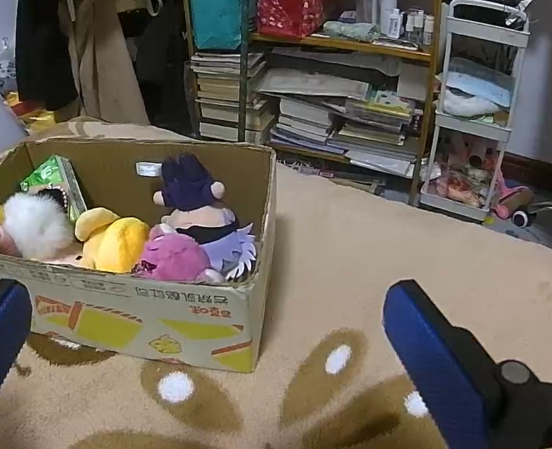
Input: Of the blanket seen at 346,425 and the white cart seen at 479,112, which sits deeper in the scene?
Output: the white cart
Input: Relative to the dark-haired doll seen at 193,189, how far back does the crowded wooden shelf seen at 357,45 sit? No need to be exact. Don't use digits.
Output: sixty-one centimetres
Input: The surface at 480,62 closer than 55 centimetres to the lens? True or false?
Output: false
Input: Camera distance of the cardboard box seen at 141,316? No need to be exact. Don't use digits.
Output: twenty-seven centimetres
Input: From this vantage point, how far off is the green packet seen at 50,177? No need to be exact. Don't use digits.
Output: thirty-three centimetres
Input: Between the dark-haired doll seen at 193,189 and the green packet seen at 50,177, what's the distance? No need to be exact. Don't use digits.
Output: thirteen centimetres
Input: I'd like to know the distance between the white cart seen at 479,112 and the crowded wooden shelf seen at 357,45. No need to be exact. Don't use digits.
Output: thirty-four centimetres
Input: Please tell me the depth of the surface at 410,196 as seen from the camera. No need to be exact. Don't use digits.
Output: one hundred thirteen centimetres
